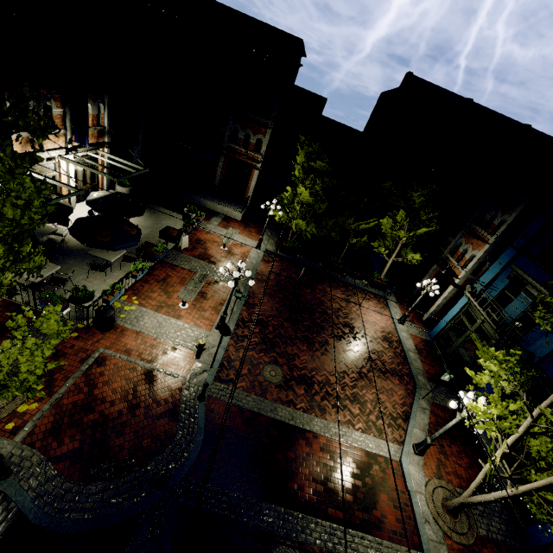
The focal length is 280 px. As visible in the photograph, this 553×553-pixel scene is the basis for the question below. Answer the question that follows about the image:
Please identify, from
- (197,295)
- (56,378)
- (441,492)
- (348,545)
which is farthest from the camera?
(197,295)

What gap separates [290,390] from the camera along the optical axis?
11.3 meters

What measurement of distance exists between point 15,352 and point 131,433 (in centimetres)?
407

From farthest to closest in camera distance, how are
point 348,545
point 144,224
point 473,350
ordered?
point 144,224 > point 473,350 > point 348,545

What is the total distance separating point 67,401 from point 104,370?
128 centimetres

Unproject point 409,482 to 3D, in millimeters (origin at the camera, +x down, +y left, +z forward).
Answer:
(7255, -4669, 9734)

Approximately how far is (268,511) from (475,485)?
6.66 metres

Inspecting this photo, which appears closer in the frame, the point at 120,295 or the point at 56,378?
the point at 56,378

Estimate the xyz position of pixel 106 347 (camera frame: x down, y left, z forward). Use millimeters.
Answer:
(2566, 6112, 9953)

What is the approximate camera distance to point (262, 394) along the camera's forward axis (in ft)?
35.2

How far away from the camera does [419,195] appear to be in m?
16.6

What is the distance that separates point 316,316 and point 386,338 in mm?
4560

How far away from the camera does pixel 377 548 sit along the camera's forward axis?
799 centimetres

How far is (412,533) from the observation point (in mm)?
8609

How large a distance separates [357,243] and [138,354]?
14680 mm

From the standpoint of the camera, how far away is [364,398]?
12.3 meters

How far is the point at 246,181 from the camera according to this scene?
23.7 m

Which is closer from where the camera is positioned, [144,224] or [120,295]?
[120,295]

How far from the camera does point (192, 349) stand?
11094 millimetres

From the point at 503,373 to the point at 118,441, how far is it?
10.7 meters

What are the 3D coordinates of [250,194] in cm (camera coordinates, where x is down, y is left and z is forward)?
(-701, 226, 2373)

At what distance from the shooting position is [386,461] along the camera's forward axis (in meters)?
10.2

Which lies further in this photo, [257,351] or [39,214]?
[257,351]
